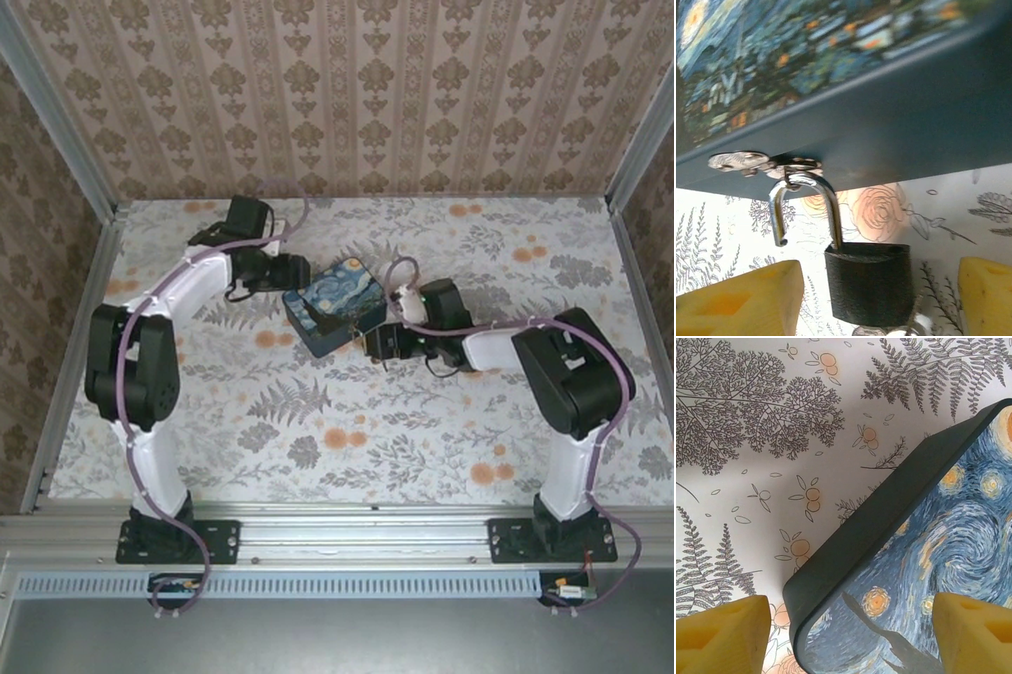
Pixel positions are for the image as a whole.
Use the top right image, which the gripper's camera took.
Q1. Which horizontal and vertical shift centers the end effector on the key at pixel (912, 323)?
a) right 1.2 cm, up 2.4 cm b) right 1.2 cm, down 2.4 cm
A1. b

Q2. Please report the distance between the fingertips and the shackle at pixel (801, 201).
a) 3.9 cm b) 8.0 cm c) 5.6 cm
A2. b

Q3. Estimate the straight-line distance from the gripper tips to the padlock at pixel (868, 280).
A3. 0.5 cm.

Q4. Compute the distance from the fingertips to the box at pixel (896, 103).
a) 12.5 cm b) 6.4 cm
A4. b

